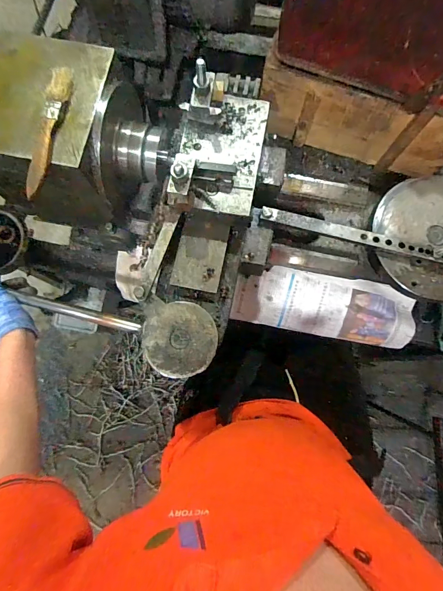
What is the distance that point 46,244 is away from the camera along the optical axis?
667 millimetres

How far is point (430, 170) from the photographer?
0.642m

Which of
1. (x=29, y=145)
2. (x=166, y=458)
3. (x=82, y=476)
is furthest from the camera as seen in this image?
(x=82, y=476)

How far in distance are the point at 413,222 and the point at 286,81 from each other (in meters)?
0.307

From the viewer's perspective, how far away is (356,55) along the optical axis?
0.489 m

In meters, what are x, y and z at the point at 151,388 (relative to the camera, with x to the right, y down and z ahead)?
(-0.253, 0.338, 1.255)

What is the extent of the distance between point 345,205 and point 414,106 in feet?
0.567

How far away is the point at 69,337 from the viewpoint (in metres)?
1.312

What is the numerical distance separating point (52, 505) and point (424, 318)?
2.036 ft

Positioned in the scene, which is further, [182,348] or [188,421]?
[188,421]

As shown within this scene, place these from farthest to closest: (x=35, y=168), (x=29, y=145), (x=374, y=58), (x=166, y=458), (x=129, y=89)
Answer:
1. (x=129, y=89)
2. (x=166, y=458)
3. (x=374, y=58)
4. (x=29, y=145)
5. (x=35, y=168)

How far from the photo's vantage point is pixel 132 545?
24.5cm

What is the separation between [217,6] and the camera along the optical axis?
0.537 meters

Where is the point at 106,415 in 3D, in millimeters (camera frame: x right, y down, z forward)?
(-426, 446, 1281)

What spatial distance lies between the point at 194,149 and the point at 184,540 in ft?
1.471

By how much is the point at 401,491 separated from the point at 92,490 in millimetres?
1095

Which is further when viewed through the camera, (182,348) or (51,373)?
(51,373)

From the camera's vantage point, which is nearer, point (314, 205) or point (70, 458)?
point (314, 205)

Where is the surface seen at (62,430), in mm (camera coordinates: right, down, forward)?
(-587, 498, 1271)

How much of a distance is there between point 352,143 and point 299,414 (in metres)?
0.498

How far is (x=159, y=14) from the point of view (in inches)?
20.54

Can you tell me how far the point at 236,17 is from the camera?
1.816ft

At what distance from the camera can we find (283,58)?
53.5 centimetres
